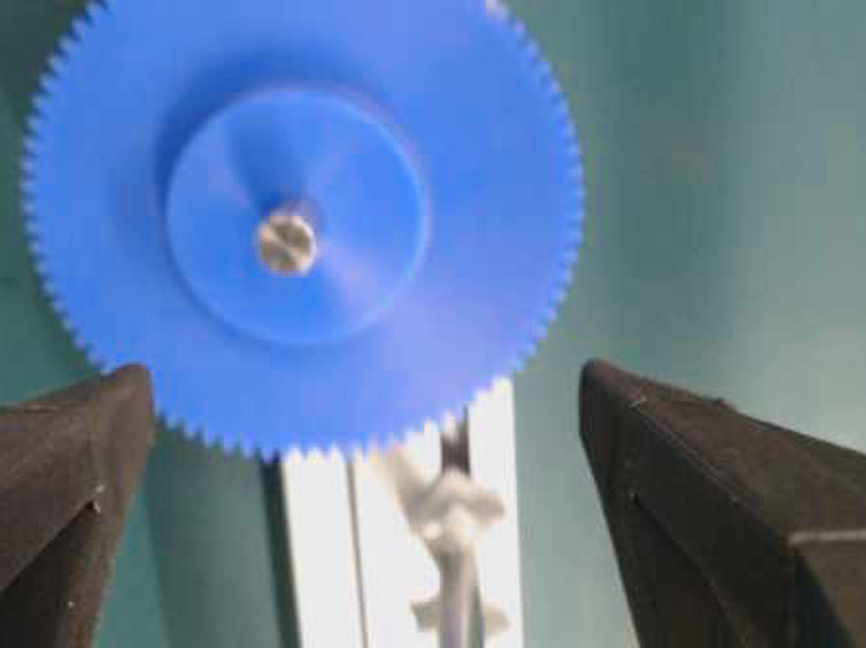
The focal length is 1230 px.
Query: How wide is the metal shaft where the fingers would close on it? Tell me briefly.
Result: Measured across, the metal shaft comes to 1.1cm.
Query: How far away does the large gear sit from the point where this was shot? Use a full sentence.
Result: Seen from the camera, the large gear lies at a depth of 24.8cm.
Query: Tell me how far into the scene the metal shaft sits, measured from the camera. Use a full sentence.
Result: The image puts the metal shaft at a depth of 23.5cm.
